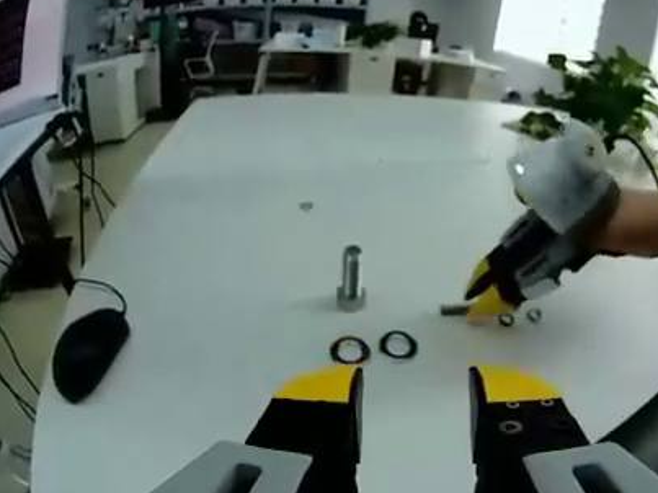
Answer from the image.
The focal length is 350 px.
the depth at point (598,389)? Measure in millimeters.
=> Around 239 mm.
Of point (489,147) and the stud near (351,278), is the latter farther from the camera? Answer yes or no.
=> No.
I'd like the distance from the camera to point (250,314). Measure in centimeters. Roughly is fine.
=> Around 35 cm.
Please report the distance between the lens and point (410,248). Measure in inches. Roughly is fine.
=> Around 17 in.
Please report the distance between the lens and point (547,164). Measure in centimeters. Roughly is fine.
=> Around 21 cm.
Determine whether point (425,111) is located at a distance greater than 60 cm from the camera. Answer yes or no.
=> Yes.
